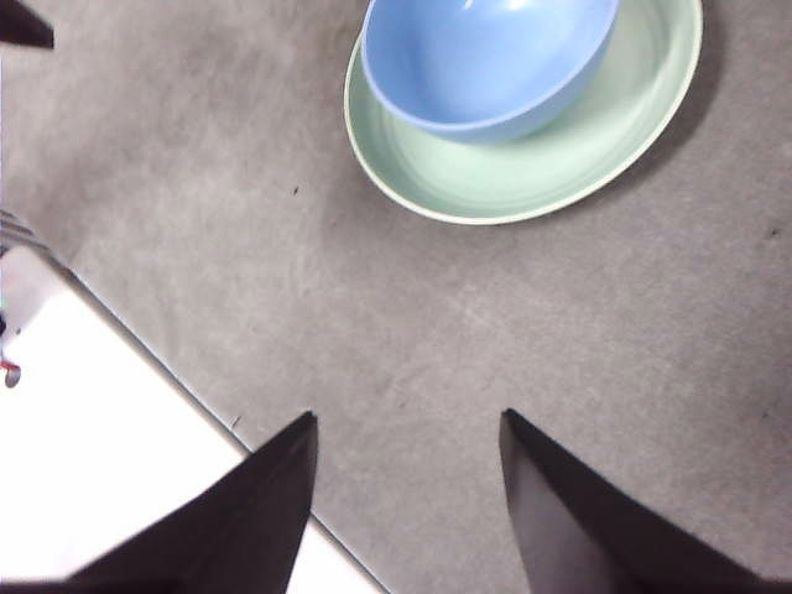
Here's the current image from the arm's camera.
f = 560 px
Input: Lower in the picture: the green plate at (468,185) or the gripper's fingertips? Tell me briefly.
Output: In the picture, the gripper's fingertips appear lower than the green plate at (468,185).
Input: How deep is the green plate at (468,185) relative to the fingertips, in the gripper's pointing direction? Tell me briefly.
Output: About 0.223 m along the axis.
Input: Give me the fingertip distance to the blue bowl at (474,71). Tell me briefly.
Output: Approximately 0.270 m.
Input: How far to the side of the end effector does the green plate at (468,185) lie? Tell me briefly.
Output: Roughly 0.036 m to the right.
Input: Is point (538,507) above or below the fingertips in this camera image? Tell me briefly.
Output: In the camera image, point (538,507) is below the fingertips.
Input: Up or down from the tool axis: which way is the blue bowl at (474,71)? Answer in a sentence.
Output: Shift up.
